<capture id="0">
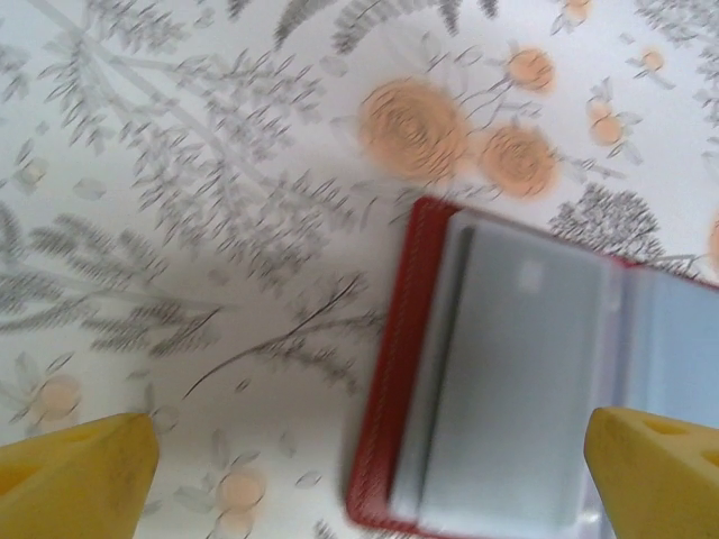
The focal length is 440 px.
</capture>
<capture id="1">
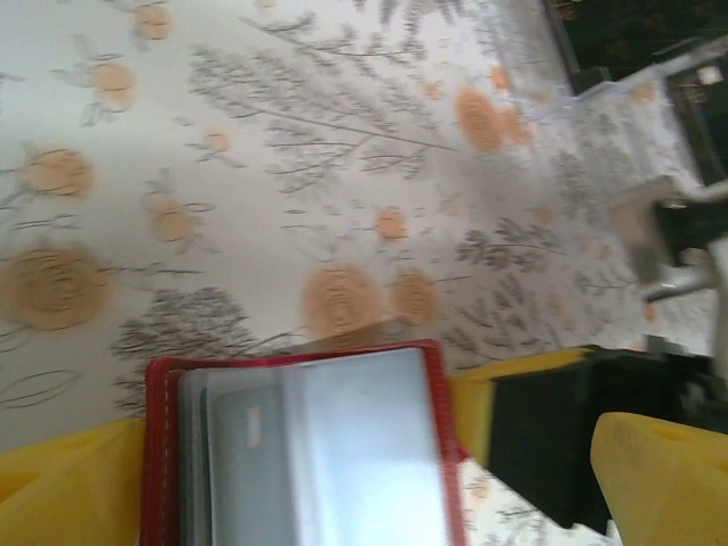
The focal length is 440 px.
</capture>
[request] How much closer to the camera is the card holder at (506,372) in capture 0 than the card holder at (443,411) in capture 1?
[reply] 42 mm.
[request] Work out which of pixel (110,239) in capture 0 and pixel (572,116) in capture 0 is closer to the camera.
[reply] Pixel (110,239) in capture 0.
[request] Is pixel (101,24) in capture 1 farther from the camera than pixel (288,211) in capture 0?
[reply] Yes.
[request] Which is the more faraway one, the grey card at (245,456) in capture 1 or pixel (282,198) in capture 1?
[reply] Pixel (282,198) in capture 1.
